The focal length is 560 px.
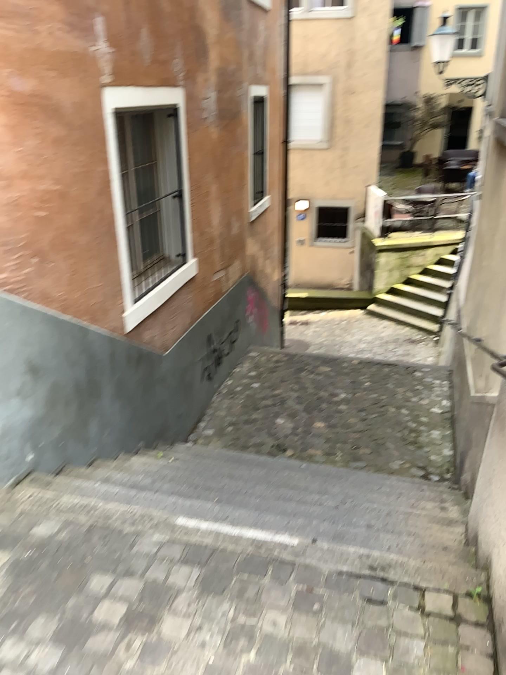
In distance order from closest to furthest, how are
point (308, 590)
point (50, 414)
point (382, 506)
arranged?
point (308, 590)
point (50, 414)
point (382, 506)

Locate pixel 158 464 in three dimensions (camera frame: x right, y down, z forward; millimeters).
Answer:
(-619, 884, 3717)

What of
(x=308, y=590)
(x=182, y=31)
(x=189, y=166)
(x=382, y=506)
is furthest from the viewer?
(x=189, y=166)

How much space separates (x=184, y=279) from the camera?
491cm

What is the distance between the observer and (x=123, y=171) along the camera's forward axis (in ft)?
11.8

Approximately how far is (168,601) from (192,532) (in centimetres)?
40

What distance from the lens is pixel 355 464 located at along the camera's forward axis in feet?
15.3

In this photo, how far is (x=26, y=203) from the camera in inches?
103

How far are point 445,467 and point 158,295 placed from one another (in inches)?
104

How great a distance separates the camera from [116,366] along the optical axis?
12.2 ft

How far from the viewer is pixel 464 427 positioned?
163 inches

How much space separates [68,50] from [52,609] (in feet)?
8.40

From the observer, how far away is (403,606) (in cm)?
185

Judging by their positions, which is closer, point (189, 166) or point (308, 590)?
point (308, 590)

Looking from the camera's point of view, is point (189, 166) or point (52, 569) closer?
point (52, 569)

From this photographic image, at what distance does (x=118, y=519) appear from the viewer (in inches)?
90.4

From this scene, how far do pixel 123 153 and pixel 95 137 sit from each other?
403mm

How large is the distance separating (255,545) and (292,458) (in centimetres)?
260

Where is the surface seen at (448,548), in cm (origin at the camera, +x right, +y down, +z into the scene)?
(81, 90, 232)

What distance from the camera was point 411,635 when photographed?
1741 millimetres

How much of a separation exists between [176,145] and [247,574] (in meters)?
3.47

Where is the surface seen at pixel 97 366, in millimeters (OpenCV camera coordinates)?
(-946, 223, 3447)

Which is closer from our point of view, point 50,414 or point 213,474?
point 50,414
